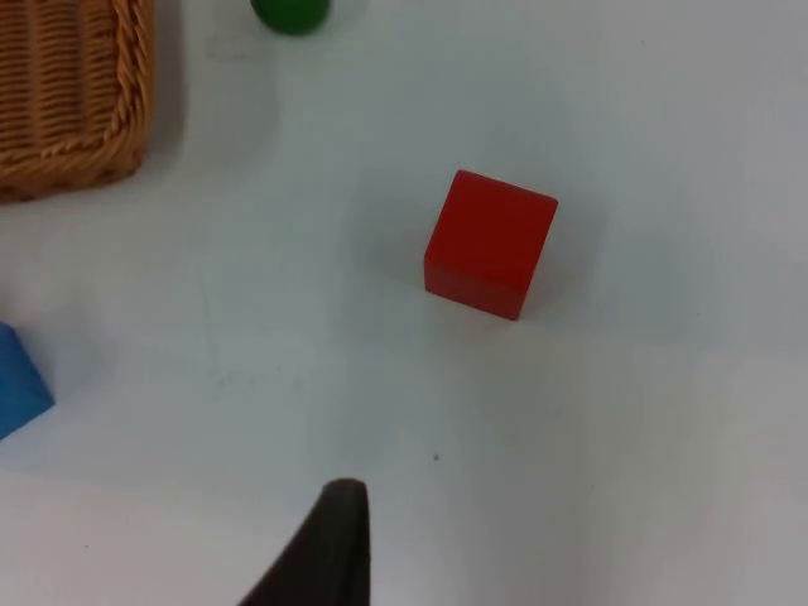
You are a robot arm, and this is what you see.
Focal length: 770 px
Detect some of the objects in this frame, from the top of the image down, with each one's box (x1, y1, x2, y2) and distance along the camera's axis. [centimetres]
1. brown wicker basket: [0, 0, 153, 202], 41.6 cm
2. red cube: [424, 170, 558, 319], 34.2 cm

